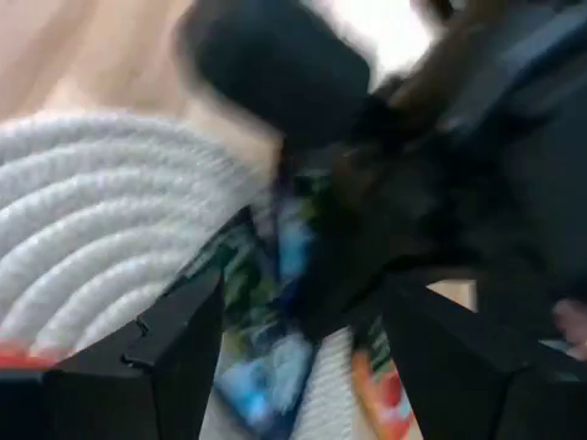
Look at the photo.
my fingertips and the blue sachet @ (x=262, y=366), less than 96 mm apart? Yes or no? yes
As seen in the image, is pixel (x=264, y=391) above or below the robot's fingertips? below
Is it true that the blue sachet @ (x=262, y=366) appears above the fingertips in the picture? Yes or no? no
